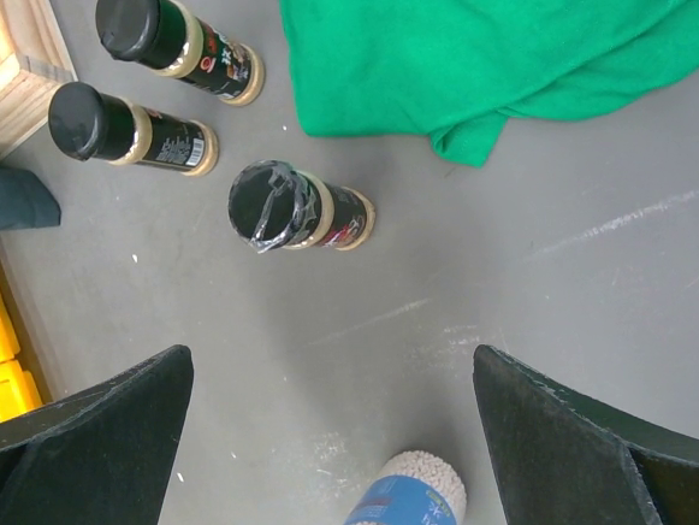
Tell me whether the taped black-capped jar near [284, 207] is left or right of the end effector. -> left
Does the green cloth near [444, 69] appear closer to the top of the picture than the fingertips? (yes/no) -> yes
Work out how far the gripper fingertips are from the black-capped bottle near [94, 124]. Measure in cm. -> 19.8 cm
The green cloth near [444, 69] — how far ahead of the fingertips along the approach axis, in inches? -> 7.2 in
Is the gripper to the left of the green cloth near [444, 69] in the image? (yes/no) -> yes
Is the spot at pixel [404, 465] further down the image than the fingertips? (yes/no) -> yes
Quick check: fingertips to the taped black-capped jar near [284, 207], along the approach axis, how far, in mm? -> 83 mm
